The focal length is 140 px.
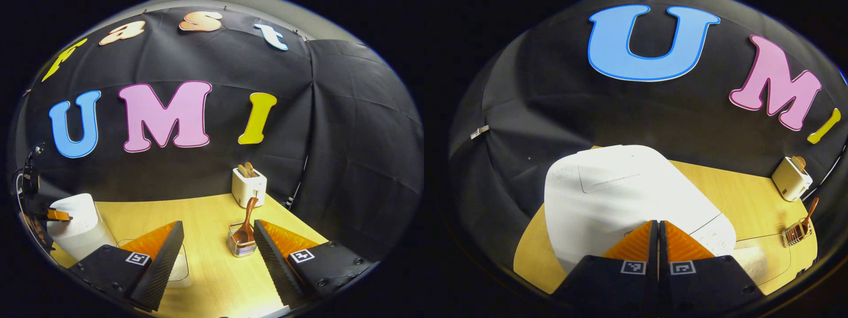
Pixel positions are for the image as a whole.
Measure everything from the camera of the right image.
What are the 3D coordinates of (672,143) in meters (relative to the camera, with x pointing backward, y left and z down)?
(-0.477, -0.124, -0.061)

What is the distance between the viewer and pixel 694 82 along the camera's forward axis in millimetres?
286

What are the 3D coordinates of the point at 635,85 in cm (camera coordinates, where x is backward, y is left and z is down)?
(-32.9, 0.9, -21.9)

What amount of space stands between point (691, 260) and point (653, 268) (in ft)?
0.09

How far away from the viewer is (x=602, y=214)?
0.16 m

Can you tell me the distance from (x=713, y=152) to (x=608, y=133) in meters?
0.39

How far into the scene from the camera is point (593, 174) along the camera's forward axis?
0.717 ft

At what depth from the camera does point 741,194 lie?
416 mm

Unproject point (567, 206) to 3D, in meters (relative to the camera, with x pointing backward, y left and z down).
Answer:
(-0.162, 0.093, 0.068)

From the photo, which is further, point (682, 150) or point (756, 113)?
point (682, 150)

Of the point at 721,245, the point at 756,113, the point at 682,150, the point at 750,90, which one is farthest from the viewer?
the point at 682,150

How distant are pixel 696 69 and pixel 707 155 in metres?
0.35

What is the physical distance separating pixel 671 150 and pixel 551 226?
45.8 cm

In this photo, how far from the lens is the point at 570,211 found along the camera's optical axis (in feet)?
0.51

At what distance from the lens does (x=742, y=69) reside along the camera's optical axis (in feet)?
0.69

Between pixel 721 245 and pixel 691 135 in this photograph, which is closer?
pixel 721 245

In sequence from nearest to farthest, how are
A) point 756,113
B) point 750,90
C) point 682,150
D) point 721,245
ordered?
point 721,245
point 750,90
point 756,113
point 682,150

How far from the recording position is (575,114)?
0.44 metres

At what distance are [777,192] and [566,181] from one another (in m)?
0.81

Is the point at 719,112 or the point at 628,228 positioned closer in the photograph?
the point at 628,228

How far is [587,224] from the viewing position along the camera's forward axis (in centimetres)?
14.3

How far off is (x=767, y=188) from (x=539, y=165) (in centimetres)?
107.6

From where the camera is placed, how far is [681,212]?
0.16 metres
